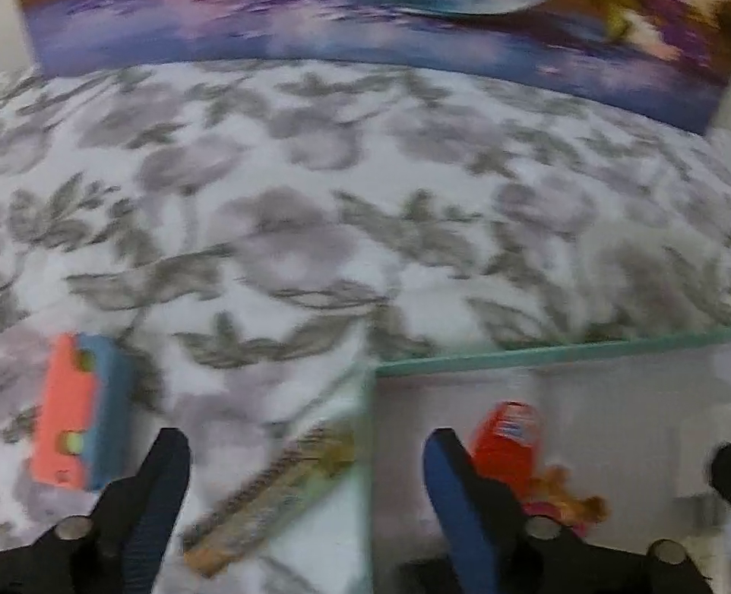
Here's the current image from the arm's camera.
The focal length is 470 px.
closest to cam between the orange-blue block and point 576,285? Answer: orange-blue block
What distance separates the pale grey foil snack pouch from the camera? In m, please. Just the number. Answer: not in view
